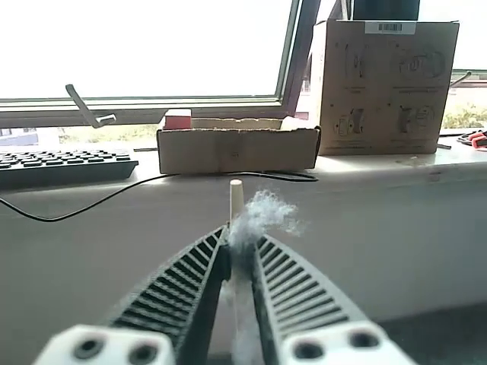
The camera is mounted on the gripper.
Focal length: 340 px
- If this picture were projected onto a translucent screen, which side would the cardboard box at (x=379, y=91) be on for someone watching from behind it: right or left?
- Left.
- Pushing the keyboard at (x=36, y=169) leftward: does that bring it nearer the image centre?
- No.
- If you covered the half of the photo that doesn't show the part of the keyboard at (x=36, y=169), which half would stay visible, left or right?
- Left.
